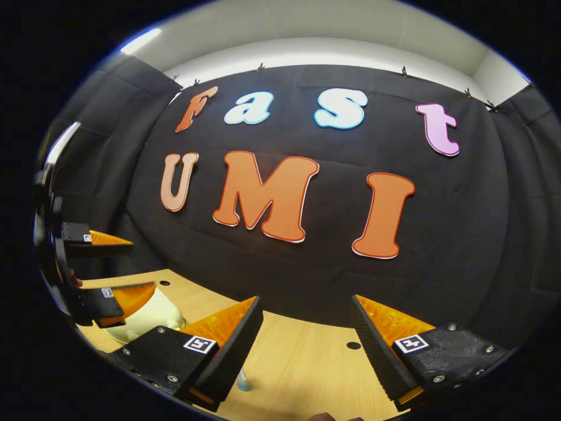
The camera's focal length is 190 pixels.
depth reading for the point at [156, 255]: 32.9 in.
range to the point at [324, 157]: 21.9 in.
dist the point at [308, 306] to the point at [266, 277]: 7.6 in.
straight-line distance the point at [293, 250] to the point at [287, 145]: 15.6 in.
